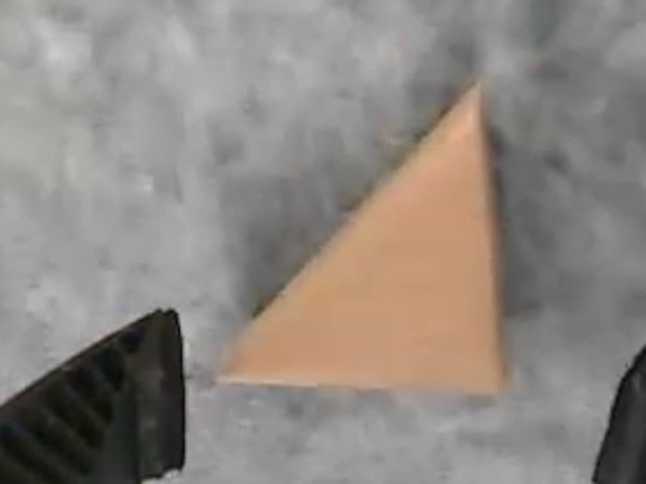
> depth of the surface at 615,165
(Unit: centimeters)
It's about 11.4 cm away.
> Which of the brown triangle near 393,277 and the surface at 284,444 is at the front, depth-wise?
That would be the brown triangle near 393,277.
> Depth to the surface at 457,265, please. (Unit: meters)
Its depth is about 0.113 m.
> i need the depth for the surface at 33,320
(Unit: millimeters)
Its depth is about 135 mm.
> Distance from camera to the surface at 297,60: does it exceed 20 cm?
No.
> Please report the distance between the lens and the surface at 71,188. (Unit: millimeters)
Somewhere near 121 mm.
